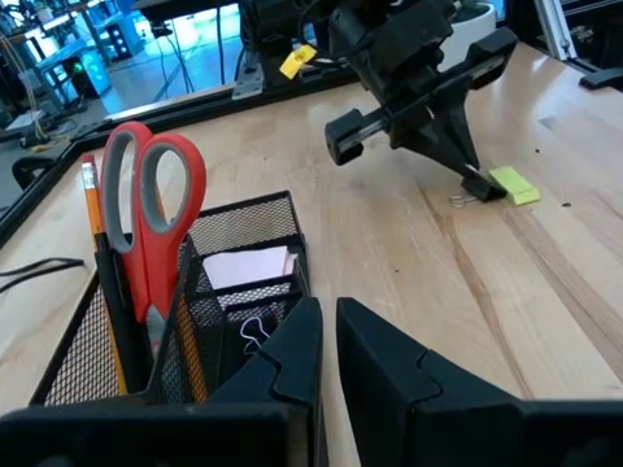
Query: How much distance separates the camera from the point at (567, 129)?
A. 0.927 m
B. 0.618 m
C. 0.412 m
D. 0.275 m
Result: C. 0.412 m
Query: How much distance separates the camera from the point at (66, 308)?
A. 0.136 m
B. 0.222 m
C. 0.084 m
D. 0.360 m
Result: D. 0.360 m
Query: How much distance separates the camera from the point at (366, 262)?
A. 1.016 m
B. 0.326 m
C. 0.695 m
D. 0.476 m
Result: B. 0.326 m
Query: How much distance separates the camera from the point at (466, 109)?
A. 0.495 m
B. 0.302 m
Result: A. 0.495 m
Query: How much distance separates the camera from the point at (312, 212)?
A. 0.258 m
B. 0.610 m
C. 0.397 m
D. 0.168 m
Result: C. 0.397 m
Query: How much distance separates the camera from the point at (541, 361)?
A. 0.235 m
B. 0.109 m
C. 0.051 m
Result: A. 0.235 m
